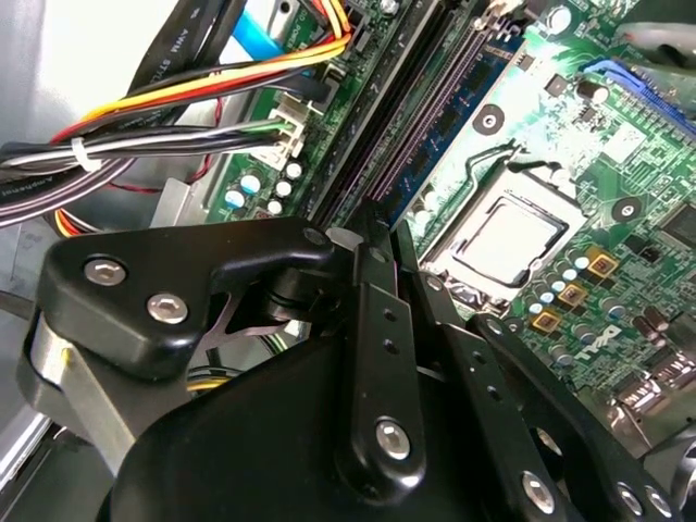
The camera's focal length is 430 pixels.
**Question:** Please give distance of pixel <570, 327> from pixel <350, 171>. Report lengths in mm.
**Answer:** Roughly 140 mm.

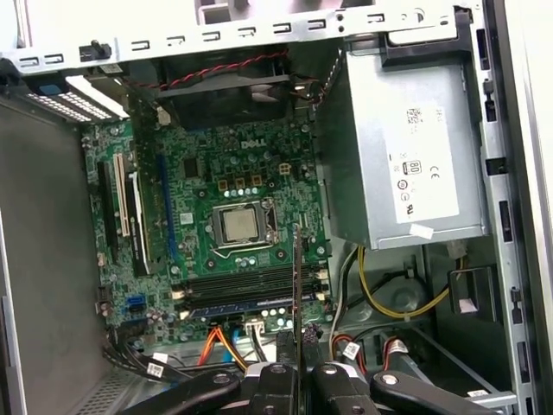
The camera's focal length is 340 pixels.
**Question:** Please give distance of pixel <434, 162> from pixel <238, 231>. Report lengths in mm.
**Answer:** Roughly 204 mm.

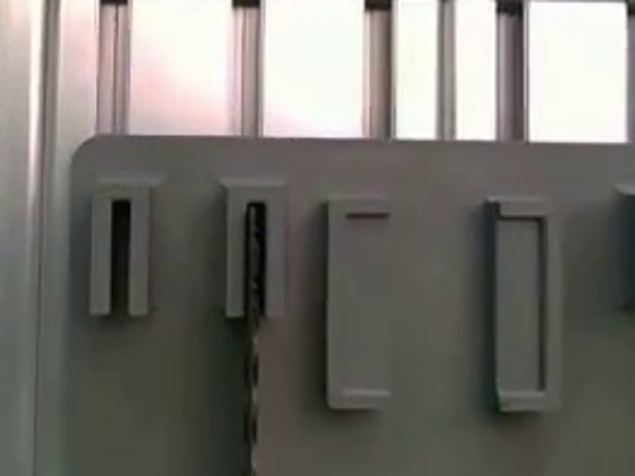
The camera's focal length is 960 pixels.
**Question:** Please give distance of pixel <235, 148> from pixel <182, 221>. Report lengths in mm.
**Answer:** Roughly 26 mm.

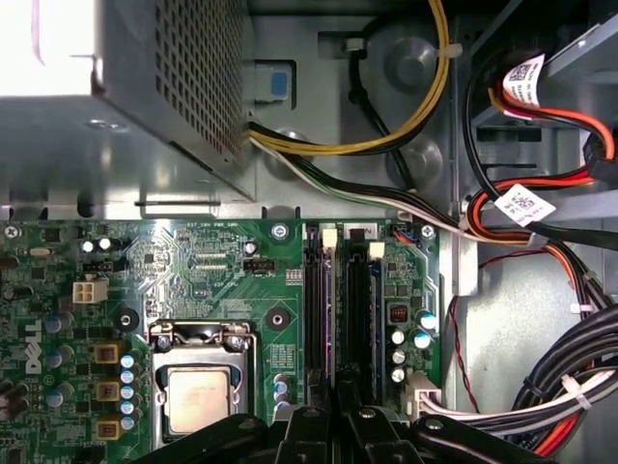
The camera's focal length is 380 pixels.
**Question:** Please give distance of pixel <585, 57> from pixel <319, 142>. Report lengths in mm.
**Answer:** Roughly 115 mm.

